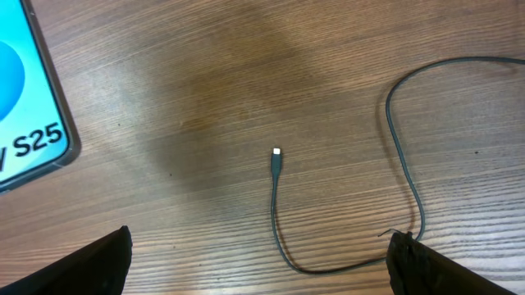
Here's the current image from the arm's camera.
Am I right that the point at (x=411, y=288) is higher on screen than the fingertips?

no

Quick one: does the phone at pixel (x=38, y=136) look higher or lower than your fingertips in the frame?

higher

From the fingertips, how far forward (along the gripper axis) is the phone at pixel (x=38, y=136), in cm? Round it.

26 centimetres

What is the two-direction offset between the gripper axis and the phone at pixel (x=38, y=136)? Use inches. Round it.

left: 12 inches; down: 3 inches

